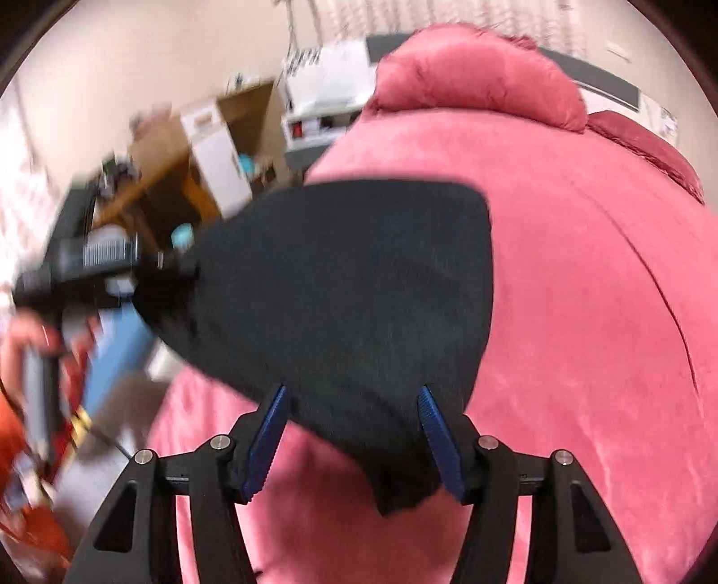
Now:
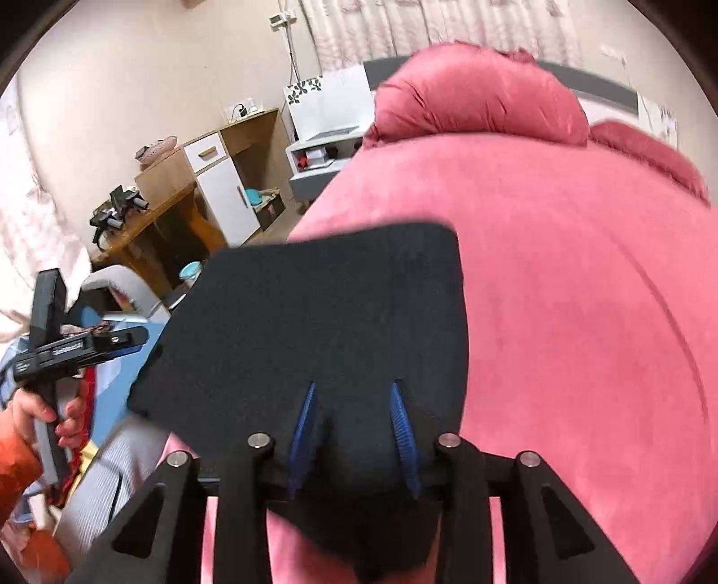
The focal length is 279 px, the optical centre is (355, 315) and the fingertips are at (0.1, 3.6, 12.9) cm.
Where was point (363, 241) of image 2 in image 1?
[382, 199]
